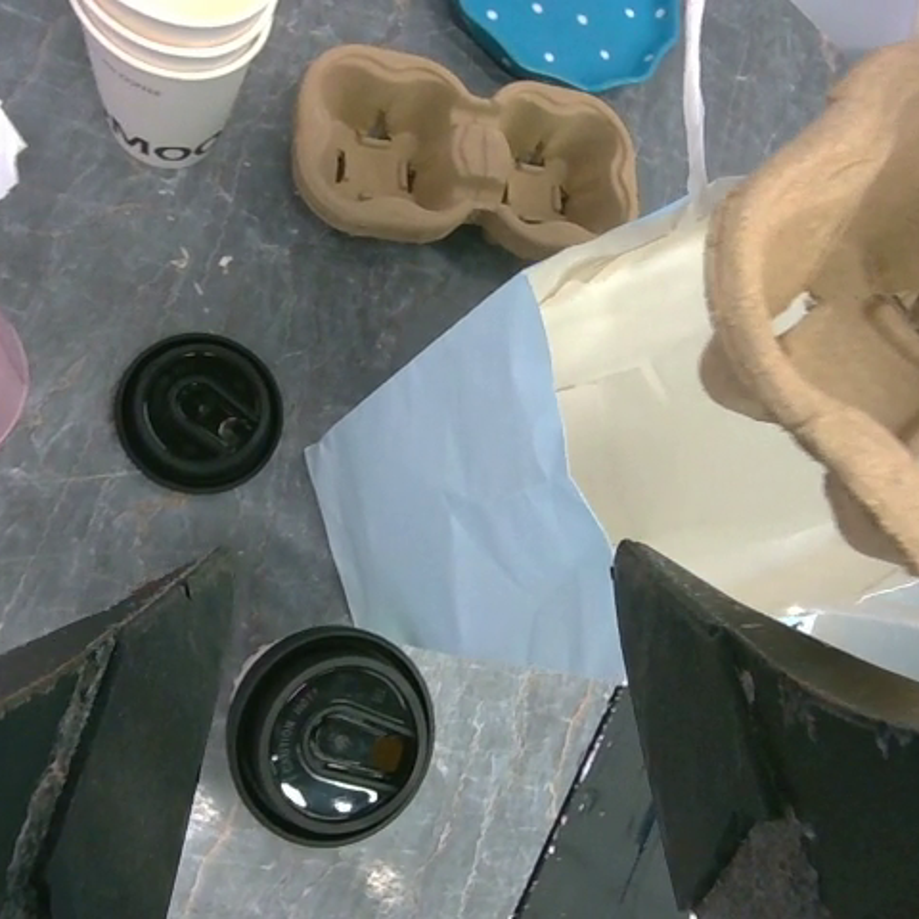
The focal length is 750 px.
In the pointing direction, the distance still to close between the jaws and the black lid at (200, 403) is 20.0 centimeters.
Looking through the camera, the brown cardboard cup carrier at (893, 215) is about 15.8 centimeters away.
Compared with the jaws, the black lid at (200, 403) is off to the left.
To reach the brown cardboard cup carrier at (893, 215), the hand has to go right.
